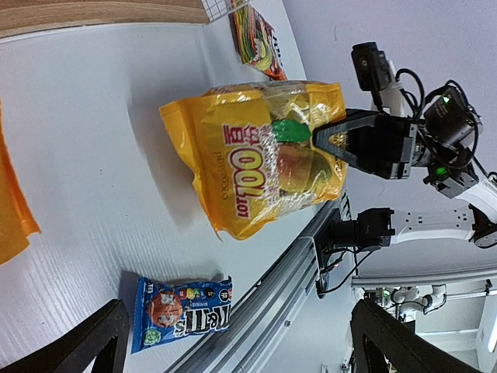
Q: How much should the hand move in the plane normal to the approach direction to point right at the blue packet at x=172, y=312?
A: left by 5.8cm, down by 9.7cm
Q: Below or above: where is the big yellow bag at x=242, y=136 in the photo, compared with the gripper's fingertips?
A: above
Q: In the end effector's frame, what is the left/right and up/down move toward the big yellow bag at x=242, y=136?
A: right by 0.1cm, up by 3.3cm
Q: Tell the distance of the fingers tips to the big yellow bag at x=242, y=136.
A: approximately 13.9cm
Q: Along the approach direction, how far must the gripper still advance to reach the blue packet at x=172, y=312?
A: approximately 7.1cm
